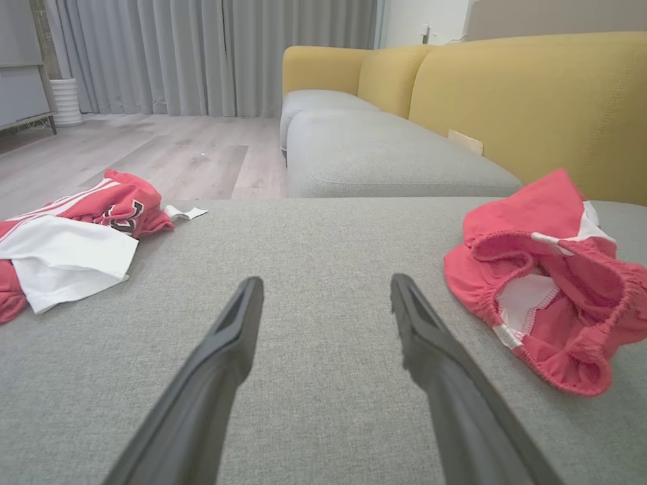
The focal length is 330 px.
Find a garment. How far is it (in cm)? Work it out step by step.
Pixel: (555, 296)
Endpoints: (496, 335), (613, 238)
Size in pixels = √((613 − 496)² + (335 − 238)²) = 152 px
Actual size ≈ 11.6 cm
Depth = focal length × actual size / size in pixels = 330 × 11.6 / 152 = 25.2 cm
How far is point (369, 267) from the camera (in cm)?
33.1
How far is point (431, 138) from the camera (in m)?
1.076
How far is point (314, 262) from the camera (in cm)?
33.6
